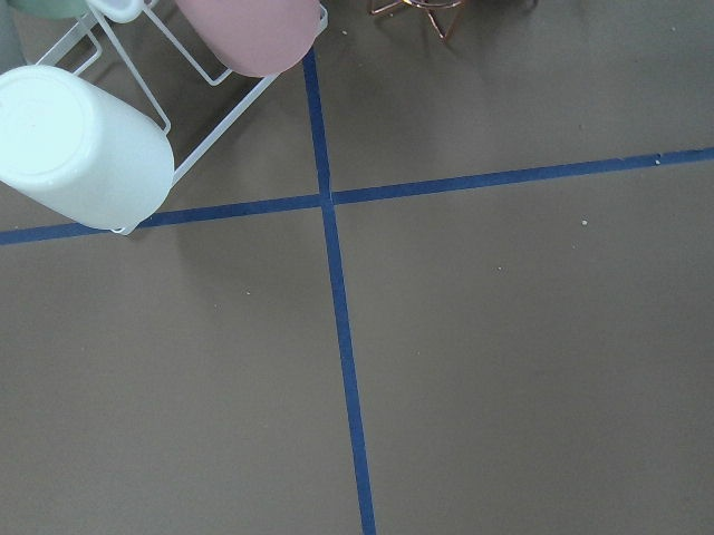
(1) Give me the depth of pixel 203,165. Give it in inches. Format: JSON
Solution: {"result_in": 15}
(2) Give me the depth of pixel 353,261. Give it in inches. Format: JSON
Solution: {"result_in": 16}
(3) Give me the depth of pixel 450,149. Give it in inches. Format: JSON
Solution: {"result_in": 16}
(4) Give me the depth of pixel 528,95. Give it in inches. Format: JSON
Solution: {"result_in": 16}
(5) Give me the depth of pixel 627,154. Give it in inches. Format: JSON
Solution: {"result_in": 16}
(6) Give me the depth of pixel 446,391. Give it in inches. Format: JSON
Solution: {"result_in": 16}
